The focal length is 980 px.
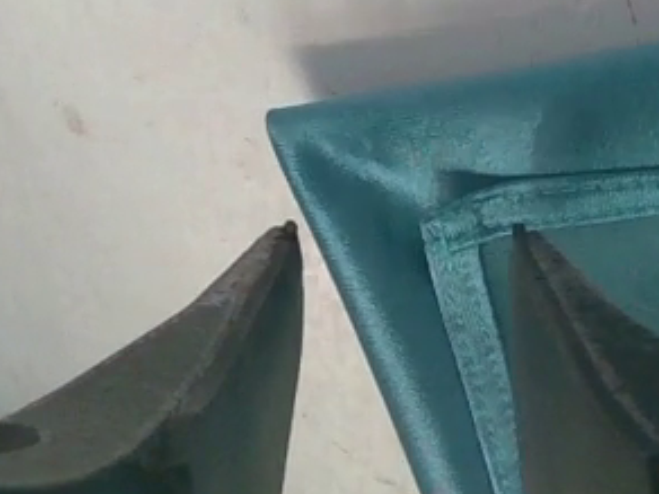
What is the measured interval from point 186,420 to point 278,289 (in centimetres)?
4.2

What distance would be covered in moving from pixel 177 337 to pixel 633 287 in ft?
0.285

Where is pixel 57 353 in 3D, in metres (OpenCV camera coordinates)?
(-0.062, 0.024, 0.234)

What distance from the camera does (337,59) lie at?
16.6 cm

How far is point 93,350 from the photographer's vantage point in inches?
8.99

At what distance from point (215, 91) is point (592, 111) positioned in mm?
71

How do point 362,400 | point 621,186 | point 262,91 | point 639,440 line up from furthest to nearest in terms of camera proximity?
point 362,400, point 262,91, point 621,186, point 639,440

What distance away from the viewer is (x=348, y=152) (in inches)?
6.31

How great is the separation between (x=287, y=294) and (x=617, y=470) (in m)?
0.066

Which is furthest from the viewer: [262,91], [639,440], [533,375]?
[262,91]

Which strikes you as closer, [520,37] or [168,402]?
[168,402]

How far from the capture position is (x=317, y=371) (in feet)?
0.671

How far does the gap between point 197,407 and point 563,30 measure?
0.090 metres

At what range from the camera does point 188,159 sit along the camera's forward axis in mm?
190

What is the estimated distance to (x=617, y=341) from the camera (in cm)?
10.0

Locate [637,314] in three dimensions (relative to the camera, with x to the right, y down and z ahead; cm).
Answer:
(5.2, 1.1, 16.3)

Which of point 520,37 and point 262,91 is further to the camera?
point 262,91

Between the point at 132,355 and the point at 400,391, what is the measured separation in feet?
0.280

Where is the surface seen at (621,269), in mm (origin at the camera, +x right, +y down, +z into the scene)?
(49, 4, 160)

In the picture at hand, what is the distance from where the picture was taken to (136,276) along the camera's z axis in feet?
0.694

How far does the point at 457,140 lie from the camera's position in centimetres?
15.3

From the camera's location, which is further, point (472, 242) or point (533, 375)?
point (472, 242)

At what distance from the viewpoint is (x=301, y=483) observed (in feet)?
0.735
